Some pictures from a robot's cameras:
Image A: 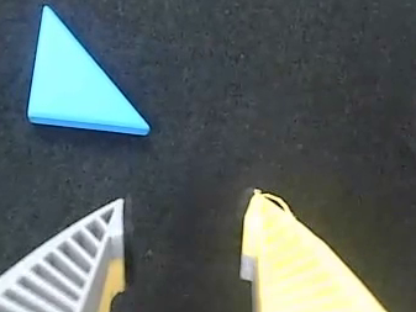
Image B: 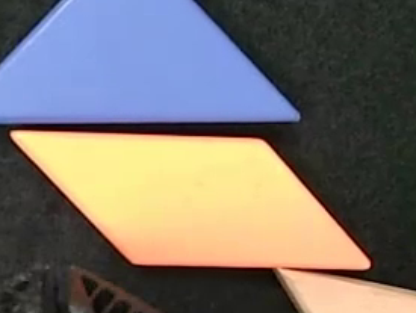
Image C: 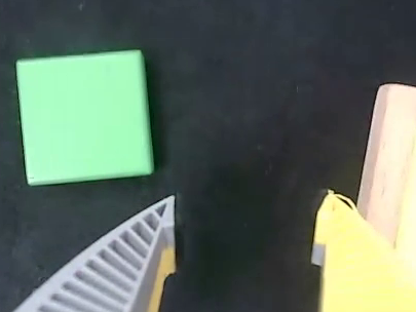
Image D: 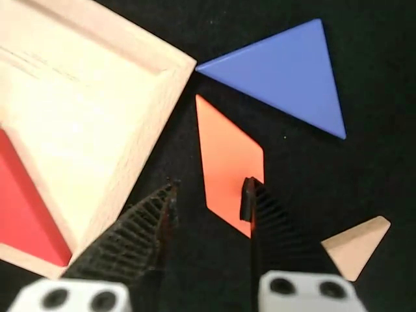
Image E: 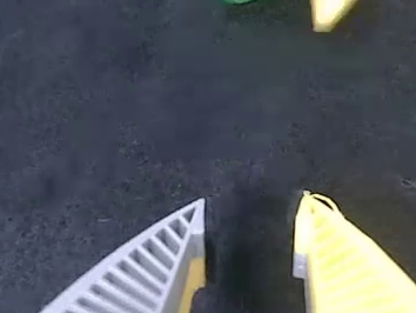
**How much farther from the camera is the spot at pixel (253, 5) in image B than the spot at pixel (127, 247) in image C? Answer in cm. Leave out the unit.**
3.6

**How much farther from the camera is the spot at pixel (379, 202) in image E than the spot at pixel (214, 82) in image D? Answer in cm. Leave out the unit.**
2.1

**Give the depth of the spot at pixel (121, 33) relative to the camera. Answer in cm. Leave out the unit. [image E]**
16.1

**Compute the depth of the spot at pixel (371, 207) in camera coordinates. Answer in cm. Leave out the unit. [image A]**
17.5

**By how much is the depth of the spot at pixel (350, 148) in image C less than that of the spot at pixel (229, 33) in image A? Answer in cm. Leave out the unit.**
3.4

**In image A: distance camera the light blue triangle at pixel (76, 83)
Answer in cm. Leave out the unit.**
15.4

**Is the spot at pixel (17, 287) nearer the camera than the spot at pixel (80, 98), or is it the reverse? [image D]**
spot at pixel (80, 98)

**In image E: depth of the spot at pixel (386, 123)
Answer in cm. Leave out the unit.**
14.3

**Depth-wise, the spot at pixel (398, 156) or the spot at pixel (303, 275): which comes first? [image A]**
spot at pixel (303, 275)

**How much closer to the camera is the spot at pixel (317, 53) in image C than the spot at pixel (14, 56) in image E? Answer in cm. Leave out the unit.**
2.6

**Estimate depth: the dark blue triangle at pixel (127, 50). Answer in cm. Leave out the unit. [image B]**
13.0

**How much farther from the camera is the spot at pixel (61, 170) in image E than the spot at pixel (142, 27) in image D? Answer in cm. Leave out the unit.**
4.8

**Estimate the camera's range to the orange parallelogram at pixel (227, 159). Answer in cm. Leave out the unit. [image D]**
12.7

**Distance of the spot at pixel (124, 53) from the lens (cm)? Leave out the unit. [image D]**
11.4

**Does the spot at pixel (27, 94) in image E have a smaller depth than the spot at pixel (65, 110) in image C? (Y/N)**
N

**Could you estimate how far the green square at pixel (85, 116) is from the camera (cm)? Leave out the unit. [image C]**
13.0

